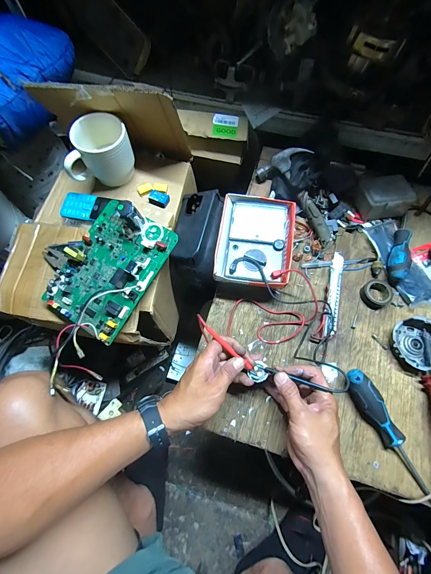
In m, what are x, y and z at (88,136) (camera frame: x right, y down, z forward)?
(-0.231, -0.275, 0.501)

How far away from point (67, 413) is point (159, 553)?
280 millimetres

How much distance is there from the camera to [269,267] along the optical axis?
47.2cm

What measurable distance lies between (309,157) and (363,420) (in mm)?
474

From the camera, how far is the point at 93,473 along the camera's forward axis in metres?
0.31

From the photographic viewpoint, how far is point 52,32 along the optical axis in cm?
53.0

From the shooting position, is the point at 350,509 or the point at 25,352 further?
the point at 25,352

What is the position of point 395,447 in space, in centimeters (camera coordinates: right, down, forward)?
(26.8, 24.1, 41.0)

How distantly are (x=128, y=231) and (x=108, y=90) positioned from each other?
0.22m

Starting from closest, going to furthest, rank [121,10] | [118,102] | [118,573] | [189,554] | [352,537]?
[352,537]
[118,573]
[118,102]
[121,10]
[189,554]

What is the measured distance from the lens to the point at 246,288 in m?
0.52

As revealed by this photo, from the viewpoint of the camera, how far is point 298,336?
485mm

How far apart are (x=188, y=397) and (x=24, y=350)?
543 mm

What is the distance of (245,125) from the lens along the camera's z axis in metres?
0.57

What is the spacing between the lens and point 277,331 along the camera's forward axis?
1.610ft

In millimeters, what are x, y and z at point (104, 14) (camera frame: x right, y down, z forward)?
(-225, -555, 560)

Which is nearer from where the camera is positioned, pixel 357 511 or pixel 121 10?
pixel 357 511

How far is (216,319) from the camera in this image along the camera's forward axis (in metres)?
0.50

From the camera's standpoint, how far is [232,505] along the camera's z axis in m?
0.65

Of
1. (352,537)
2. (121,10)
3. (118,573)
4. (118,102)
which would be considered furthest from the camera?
(121,10)

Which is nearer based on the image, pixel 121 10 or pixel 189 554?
pixel 121 10

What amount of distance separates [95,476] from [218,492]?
1.536 ft

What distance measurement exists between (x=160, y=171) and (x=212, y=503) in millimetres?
763
